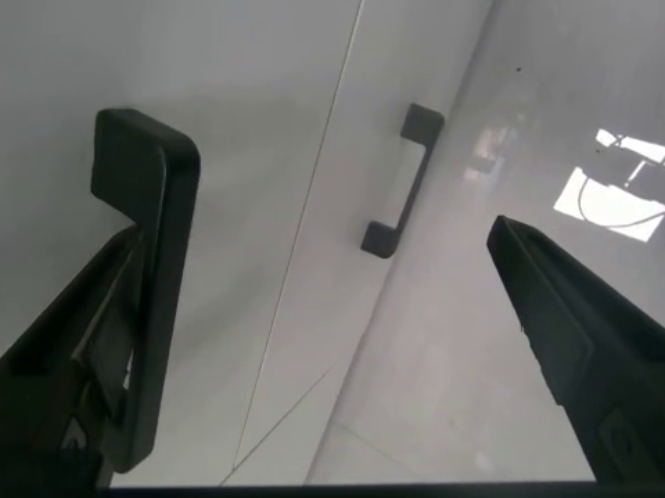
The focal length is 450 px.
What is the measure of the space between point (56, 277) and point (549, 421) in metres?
0.557

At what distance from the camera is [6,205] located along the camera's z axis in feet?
0.296

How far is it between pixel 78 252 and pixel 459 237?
0.468 metres

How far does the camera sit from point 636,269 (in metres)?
0.463

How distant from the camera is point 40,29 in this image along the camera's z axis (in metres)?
0.083

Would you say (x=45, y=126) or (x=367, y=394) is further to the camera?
(x=367, y=394)

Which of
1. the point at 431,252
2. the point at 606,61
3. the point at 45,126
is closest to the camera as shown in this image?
the point at 45,126

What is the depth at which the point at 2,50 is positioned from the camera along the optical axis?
0.257 ft

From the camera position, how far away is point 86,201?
108 mm

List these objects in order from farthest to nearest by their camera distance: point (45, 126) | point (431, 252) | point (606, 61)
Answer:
point (431, 252) → point (606, 61) → point (45, 126)

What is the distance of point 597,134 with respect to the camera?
45.2 centimetres

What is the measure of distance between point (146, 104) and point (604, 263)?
0.478m

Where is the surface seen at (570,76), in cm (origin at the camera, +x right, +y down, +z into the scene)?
(22.0, -16.1, 45.3)

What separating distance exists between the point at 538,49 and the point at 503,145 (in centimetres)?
9.3

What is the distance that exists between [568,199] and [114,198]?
46.5 cm

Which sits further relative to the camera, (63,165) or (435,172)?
(435,172)

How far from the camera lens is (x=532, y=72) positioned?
1.527 ft

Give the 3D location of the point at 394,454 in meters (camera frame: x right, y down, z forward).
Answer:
(0.082, 0.282, 0.637)

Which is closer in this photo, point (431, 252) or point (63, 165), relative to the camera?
point (63, 165)

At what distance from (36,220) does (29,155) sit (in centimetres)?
1.5

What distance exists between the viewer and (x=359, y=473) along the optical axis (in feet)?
2.202

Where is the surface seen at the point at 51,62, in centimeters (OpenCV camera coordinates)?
(-5.6, -3.7, 8.7)

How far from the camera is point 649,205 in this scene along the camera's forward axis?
0.447m
